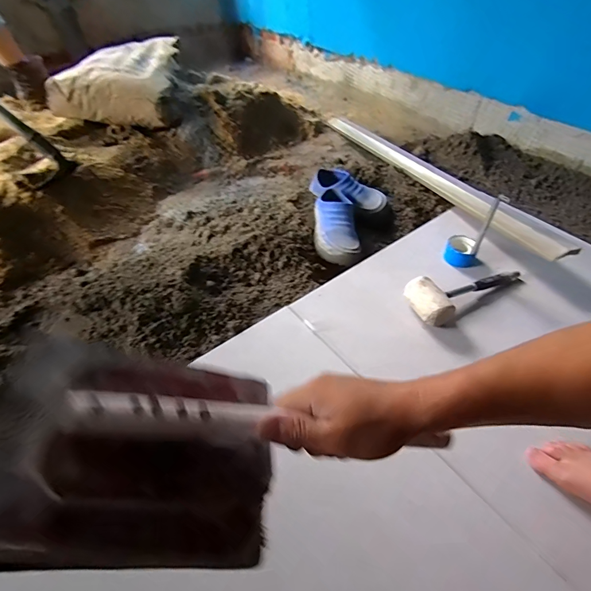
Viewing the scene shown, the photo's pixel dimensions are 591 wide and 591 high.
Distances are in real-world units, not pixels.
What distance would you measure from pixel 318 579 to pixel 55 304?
31.20 inches

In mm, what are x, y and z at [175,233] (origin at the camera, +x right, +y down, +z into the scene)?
(-372, -194, 1158)

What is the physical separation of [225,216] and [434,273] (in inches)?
24.96

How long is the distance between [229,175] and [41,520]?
1287mm

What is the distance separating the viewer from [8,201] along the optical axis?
3.312 ft

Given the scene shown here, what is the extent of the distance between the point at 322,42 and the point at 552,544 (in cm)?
202.1

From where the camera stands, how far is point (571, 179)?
3.971ft

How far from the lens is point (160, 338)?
0.790 metres

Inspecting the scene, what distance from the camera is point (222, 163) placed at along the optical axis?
4.595ft

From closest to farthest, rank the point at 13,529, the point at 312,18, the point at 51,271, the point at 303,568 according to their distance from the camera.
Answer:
1. the point at 13,529
2. the point at 303,568
3. the point at 51,271
4. the point at 312,18

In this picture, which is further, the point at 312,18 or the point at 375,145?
the point at 312,18

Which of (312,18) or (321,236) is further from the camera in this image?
(312,18)

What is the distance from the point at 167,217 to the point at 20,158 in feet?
1.406

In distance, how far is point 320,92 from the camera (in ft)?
6.682

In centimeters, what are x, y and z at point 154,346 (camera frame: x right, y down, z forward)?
(-29.7, 10.7, 78.2)

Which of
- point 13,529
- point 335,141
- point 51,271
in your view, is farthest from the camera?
point 335,141

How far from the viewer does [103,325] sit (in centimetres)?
83.3

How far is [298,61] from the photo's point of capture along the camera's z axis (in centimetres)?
198.2

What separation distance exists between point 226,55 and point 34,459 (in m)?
2.569

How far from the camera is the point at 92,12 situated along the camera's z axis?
1831 mm

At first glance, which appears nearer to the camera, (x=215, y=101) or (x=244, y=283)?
(x=244, y=283)

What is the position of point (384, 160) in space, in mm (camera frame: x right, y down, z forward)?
(317, -484, 1333)

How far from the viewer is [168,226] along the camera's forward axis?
3.891 feet
